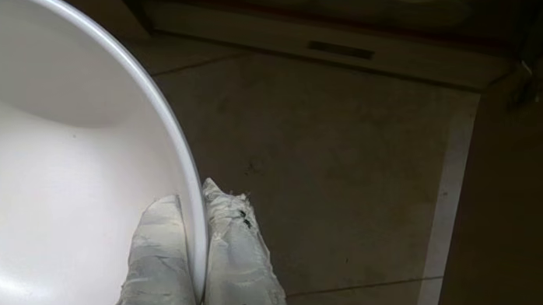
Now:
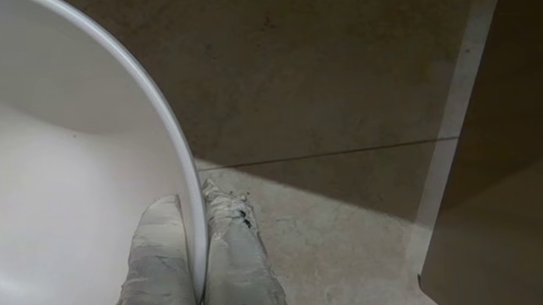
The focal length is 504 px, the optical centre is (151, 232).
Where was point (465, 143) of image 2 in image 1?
[447, 293]
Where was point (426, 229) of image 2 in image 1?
out of view
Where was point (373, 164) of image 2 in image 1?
[360, 302]
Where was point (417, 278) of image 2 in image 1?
out of view
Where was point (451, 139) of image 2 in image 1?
[436, 279]
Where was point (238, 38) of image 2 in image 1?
[223, 181]
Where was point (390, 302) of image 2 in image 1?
out of view
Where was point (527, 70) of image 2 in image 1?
[495, 246]
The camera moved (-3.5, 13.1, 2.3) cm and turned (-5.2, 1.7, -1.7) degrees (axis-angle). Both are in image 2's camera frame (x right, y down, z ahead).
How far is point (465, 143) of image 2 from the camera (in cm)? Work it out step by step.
In image 1: (447, 293)
Lens distortion: small
Corrected for the turn = (447, 293) rotated by (5.2, -1.7, 1.7) degrees = (424, 255)
Shift in y = 255 - 143 = 112 px
Pixels from centre = 255 - 232 = 23 px
Depth = (focal length * move down - pixels from centre * move ahead) / shift = (504 * 13.1 - 23 * 2.3) / 112 = (6602.4 - 52.9) / 112 = 6549.5 / 112 = 58.5 cm
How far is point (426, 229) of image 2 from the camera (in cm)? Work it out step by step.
In image 1: out of view, so can't triangulate
Estimated depth ≈ 65.9 cm
